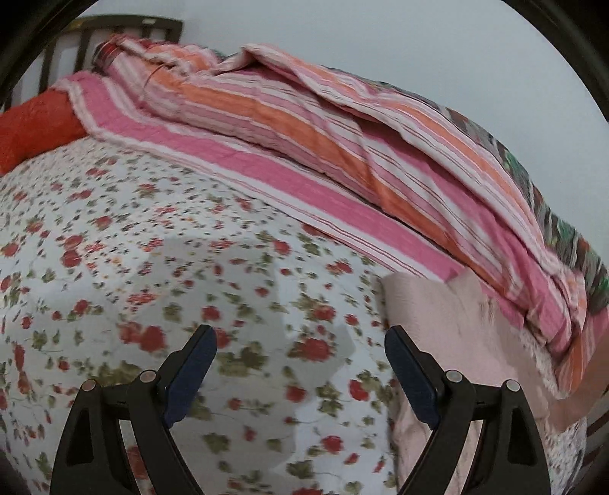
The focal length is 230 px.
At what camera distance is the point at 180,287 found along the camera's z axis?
0.519ft

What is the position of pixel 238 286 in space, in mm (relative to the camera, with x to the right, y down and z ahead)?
(-50, 18, 181)

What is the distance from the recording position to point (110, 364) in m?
0.097

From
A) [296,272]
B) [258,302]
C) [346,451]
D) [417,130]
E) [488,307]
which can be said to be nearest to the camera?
[346,451]

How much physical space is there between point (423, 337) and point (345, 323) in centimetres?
8.7

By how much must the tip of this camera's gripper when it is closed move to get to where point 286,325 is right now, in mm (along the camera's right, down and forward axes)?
(-11, 11, 41)

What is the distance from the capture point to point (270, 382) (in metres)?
0.135

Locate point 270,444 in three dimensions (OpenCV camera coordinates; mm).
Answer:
(-17, 103, 105)

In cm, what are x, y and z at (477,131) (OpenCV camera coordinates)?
(38.5, -29.0, 33.6)

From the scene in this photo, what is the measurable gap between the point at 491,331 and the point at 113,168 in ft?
1.998

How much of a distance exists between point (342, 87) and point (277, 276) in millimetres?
310

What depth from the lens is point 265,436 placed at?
108 mm

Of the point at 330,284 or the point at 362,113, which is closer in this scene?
the point at 330,284

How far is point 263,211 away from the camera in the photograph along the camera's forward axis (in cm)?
27.2

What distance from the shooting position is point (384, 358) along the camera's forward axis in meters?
0.183

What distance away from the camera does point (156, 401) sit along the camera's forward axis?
0.056m

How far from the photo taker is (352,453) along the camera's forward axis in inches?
4.44

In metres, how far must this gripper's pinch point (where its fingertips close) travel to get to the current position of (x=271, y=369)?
0.041

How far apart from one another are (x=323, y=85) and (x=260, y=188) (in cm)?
19.0

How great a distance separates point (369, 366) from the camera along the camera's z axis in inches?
6.73

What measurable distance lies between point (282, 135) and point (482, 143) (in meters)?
0.397

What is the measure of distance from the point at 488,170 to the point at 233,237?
40.9 centimetres

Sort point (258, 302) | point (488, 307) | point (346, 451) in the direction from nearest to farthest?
point (346, 451)
point (258, 302)
point (488, 307)

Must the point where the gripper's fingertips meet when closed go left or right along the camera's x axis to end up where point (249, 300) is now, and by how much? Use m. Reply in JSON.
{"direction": "left", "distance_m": 0.039}

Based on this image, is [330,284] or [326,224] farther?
[326,224]

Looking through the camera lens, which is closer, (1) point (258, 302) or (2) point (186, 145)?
(1) point (258, 302)

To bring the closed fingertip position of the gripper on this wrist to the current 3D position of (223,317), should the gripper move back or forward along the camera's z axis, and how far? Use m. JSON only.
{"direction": "forward", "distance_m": 0.026}
